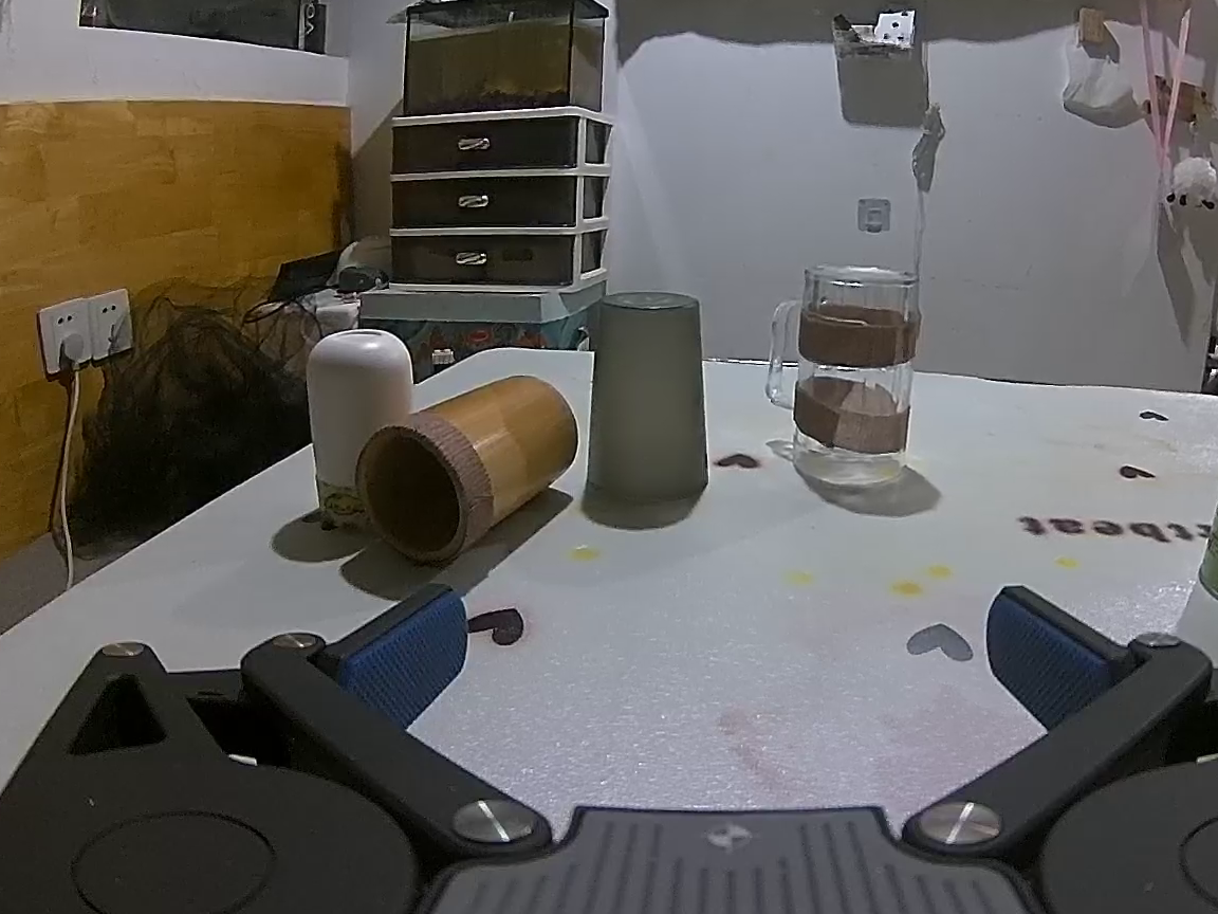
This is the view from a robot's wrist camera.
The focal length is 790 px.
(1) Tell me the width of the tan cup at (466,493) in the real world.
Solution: approx. 6.4 cm
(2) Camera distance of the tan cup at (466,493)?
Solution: approx. 34.2 cm
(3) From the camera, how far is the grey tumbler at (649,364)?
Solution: approx. 44.2 cm
